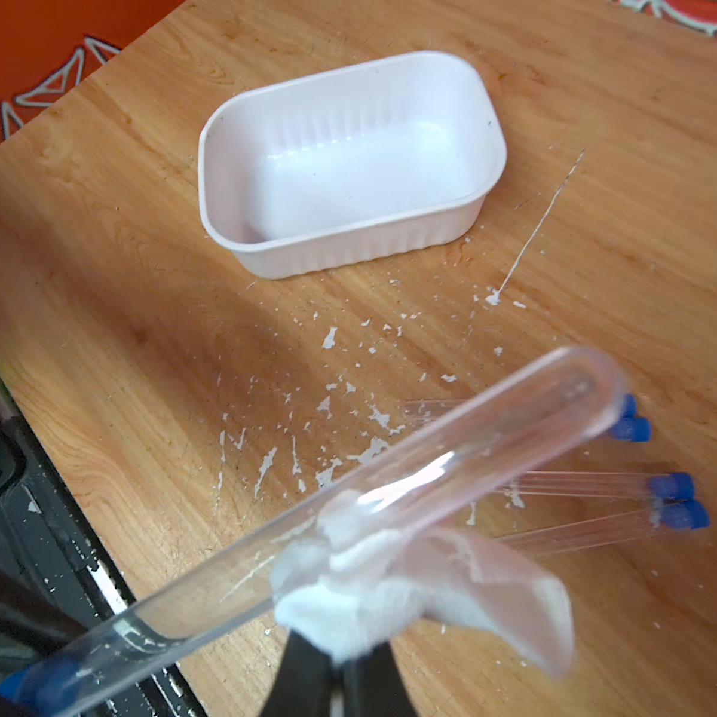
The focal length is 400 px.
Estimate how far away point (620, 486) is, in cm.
27.6
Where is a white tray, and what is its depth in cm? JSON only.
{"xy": [352, 162], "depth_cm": 40.4}
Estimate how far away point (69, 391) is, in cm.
35.8
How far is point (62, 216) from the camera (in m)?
0.44
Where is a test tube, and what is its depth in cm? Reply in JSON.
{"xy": [662, 518], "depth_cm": 26.3}
